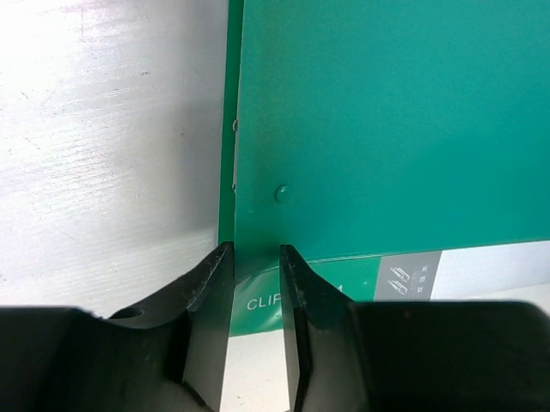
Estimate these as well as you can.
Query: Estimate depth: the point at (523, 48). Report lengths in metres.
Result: 0.142 metres
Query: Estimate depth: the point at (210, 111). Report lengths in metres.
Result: 0.135 metres
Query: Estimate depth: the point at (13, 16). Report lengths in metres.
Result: 0.104 metres
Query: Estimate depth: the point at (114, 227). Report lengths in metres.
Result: 0.149 metres
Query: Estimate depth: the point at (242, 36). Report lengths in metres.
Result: 0.115 metres
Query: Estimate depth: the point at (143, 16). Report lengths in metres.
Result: 0.113 metres
